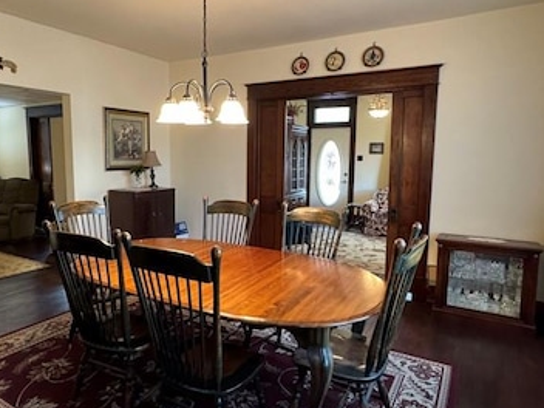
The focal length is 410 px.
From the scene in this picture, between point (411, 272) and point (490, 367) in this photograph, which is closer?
point (411, 272)

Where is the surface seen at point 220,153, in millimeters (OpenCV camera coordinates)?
(-697, -645, 5161)

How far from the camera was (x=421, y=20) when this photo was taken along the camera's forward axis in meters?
3.93

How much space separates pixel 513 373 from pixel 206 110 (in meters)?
2.64

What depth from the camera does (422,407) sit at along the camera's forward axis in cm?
241

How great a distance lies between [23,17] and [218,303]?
3.63m

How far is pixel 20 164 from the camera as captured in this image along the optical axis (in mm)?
7430

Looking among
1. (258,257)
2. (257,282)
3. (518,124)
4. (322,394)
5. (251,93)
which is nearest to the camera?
(322,394)

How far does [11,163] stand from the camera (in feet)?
24.8

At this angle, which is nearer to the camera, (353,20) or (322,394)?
(322,394)

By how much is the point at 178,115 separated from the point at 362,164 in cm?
627

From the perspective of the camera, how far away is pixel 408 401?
246 centimetres

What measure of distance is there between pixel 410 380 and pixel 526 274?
160 centimetres

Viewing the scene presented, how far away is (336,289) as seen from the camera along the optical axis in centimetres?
212

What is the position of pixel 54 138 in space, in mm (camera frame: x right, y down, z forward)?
(-3849, -1156, 6745)

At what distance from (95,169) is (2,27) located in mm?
1648

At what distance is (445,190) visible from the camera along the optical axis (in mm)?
4079

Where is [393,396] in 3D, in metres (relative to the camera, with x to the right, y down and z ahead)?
(0.70, 1.14, 2.51)

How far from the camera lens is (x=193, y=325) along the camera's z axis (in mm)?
1824

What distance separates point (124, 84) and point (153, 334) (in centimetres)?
380

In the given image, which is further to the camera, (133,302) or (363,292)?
(133,302)

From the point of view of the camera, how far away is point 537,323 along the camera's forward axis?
3643mm

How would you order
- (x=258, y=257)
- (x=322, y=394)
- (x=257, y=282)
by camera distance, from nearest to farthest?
(x=322, y=394) < (x=257, y=282) < (x=258, y=257)
